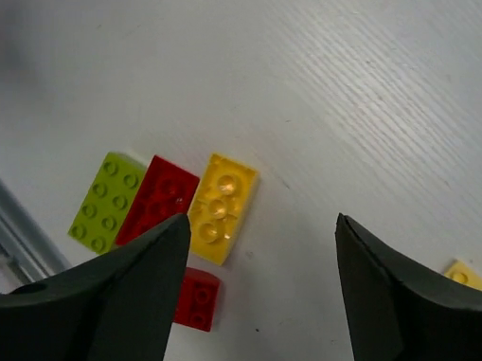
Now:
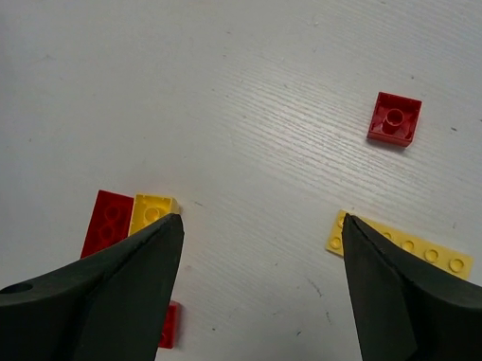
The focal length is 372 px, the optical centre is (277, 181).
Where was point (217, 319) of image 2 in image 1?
[263, 321]
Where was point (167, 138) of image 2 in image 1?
[271, 88]
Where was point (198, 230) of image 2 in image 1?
[274, 215]
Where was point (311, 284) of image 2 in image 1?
hidden
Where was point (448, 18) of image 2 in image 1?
out of view
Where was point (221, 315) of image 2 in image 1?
[269, 318]
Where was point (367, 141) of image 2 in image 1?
out of view
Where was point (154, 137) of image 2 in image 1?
[256, 81]
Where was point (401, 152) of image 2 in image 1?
out of view
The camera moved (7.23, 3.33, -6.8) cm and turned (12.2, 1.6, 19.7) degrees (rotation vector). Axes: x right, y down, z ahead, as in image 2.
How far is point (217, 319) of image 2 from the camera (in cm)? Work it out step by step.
Match in image 1: (263, 321)
Lens distortion: small
With the camera's turn undone = (263, 321) rotated by (-12.2, -1.6, -19.7) degrees = (319, 417)
Parallax in x = 319 - 217 = 102 px
Pixels from centre = 319 - 277 = 42 px
Depth = (focal length × move right - pixels from centre × move ahead) / parallax = (372 × 7.23 - 42 × (-6.8)) / 102 = (2689.56 - (-285.6)) / 102 = 2975.16 / 102 = 29.2 cm
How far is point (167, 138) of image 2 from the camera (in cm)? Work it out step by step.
Match in image 1: (271, 88)
Lens distortion: small
With the camera's turn undone = (271, 88) rotated by (-12.2, -1.6, -19.7) degrees = (244, 176)
Parallax in x = 244 - 167 = 77 px
Pixels from centre = 244 - 277 = -33 px
Depth = (focal length × move right - pixels from centre × move ahead) / parallax = (372 × 7.23 - (-33) × (-6.8)) / 77 = (2689.56 - 224.4) / 77 = 2465.16 / 77 = 32.0 cm
